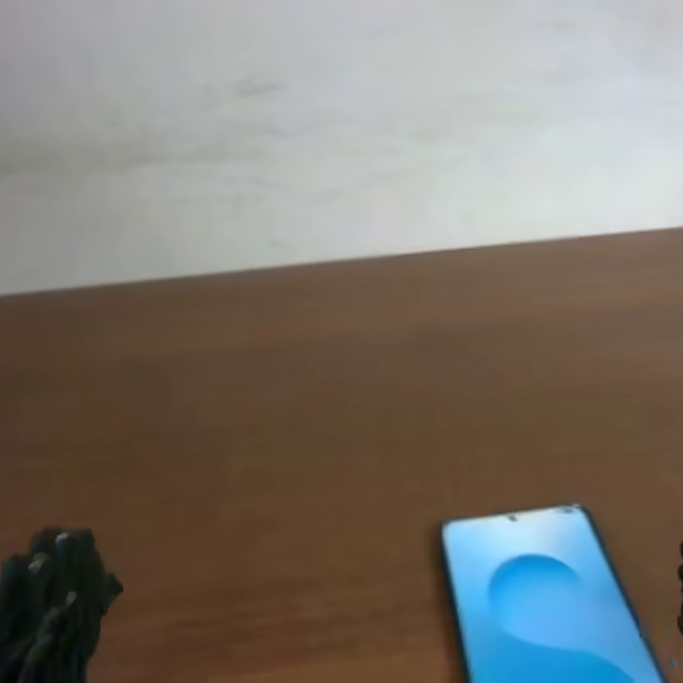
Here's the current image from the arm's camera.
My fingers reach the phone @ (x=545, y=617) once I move 64 mm right, 149 mm down and 114 mm forward.
